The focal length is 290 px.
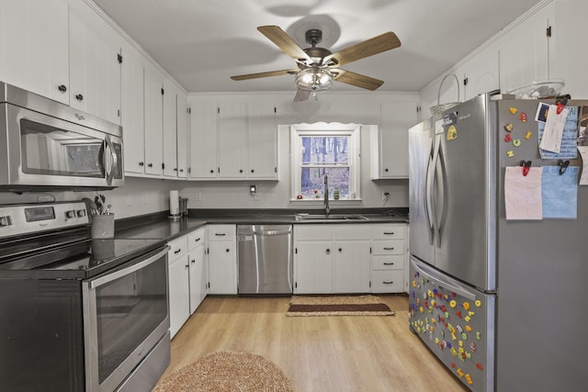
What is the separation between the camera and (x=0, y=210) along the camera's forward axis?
139 cm

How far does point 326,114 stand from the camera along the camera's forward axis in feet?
12.4

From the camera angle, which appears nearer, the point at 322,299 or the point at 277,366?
the point at 277,366

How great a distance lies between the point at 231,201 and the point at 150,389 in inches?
94.3

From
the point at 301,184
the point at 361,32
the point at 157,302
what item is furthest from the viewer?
the point at 301,184

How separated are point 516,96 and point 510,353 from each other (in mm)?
1504

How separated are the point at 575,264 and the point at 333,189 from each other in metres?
2.61

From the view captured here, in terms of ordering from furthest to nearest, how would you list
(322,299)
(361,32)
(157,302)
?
(322,299)
(361,32)
(157,302)

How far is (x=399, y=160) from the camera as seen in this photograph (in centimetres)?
370

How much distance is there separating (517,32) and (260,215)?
3.06 m

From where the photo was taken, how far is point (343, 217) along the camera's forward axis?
3.81 metres

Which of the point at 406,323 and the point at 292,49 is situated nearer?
the point at 292,49

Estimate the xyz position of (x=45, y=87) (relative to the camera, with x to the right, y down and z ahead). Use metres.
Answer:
(-1.32, -0.57, 1.56)

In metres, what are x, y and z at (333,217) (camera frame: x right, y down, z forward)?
(0.50, 0.27, 3.80)

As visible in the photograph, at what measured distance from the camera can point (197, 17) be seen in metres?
2.12

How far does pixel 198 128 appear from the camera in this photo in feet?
12.0

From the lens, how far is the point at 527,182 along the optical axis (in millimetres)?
1590

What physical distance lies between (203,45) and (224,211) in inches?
80.2

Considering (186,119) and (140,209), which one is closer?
(140,209)

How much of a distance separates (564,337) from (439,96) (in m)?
2.50

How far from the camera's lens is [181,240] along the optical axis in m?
2.53

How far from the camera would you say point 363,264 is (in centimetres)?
337

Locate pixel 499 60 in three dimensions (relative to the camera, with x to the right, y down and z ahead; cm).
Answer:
(166, -110, 238)
